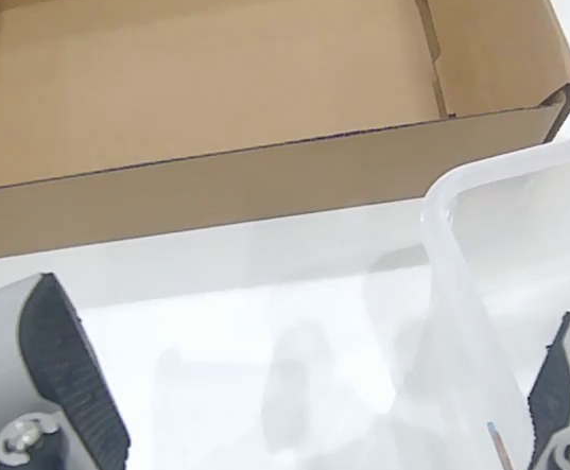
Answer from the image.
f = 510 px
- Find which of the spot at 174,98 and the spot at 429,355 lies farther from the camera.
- the spot at 174,98
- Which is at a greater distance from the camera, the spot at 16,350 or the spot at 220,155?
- the spot at 220,155
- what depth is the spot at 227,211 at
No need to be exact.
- 10 in
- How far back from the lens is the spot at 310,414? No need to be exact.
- 9 in
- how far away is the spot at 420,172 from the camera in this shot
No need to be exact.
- 9 in
